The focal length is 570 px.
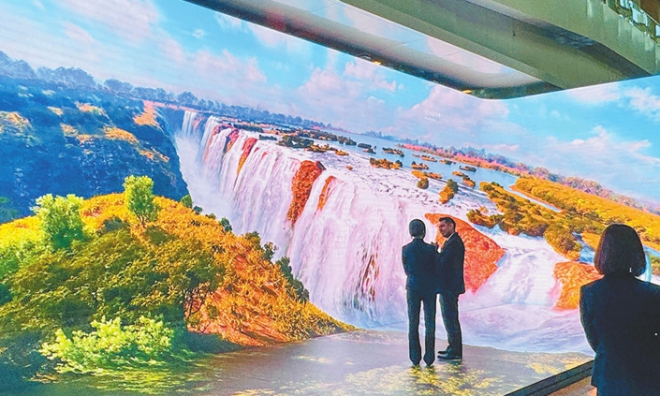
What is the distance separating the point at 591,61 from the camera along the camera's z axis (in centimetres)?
946

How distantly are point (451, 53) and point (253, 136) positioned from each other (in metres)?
2.75

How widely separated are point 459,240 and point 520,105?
14.8 ft

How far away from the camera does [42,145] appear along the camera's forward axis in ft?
16.0

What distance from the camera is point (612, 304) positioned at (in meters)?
2.04

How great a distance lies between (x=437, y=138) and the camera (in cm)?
937

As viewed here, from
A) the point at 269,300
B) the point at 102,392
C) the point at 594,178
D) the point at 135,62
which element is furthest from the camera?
the point at 594,178

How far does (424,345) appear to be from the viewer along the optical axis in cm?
604

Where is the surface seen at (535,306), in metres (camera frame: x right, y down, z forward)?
(3.29, 1.75, 9.05)

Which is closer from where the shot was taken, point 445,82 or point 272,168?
point 272,168

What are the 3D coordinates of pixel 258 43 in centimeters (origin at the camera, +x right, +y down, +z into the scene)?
(-78, -168, 647)

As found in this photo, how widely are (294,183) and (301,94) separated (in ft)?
4.00

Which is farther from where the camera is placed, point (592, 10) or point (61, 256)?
point (592, 10)

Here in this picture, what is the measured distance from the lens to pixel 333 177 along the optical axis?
321 inches

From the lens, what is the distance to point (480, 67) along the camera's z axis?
8.12m

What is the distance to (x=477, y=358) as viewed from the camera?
5.69 meters

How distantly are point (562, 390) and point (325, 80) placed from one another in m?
4.54

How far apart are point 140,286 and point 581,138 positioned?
6.46 meters

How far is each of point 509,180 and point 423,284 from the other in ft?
17.5

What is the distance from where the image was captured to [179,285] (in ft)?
19.7

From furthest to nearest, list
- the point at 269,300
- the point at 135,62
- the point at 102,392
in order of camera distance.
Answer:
the point at 269,300, the point at 135,62, the point at 102,392

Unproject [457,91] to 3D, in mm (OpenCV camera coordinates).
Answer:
(1984, -1639, 9105)

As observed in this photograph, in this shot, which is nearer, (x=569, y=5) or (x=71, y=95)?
(x=71, y=95)
